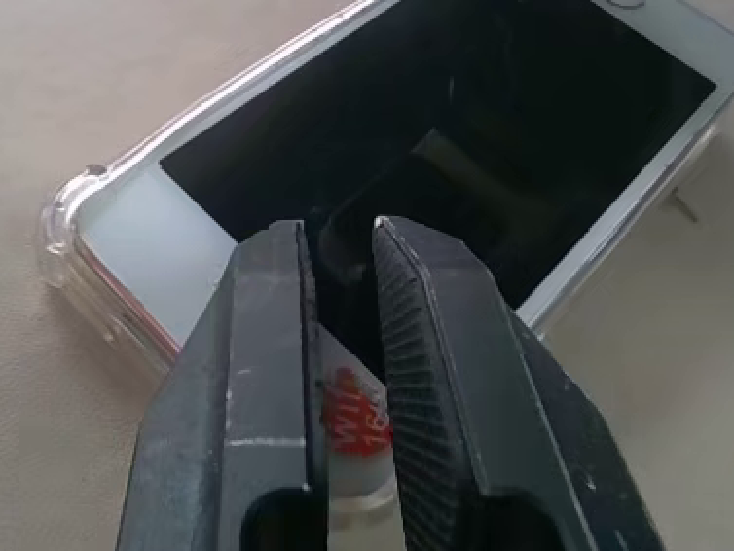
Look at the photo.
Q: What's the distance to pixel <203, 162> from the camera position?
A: around 11.8 cm
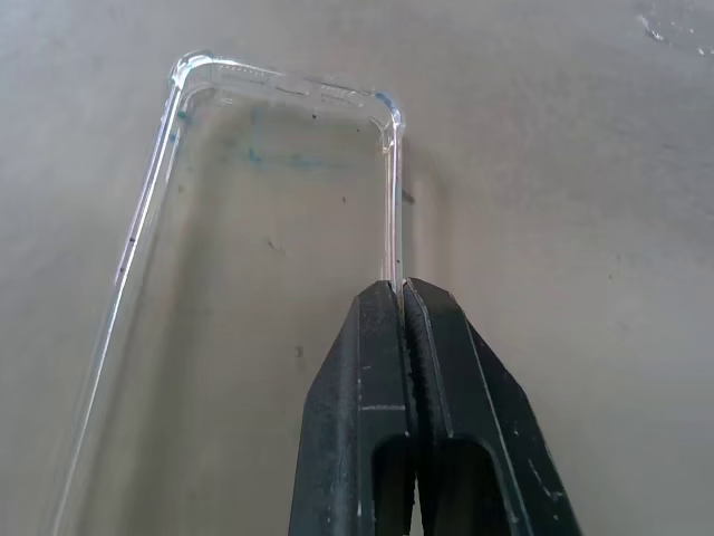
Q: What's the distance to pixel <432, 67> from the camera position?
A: around 14.5 cm
